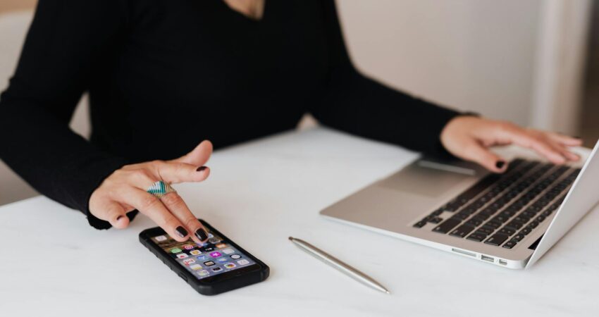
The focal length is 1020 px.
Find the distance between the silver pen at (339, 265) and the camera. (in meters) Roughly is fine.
It's 0.96 meters away.
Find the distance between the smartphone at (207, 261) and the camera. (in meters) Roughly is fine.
It's 0.96 meters away.
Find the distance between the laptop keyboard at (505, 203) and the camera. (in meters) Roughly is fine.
It's 1.09 meters away.
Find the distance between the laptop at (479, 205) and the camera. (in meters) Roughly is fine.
It's 1.09 meters away.
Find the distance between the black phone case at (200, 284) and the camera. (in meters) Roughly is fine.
It's 0.92 meters away.
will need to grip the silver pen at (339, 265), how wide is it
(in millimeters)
Close to 10 millimeters.
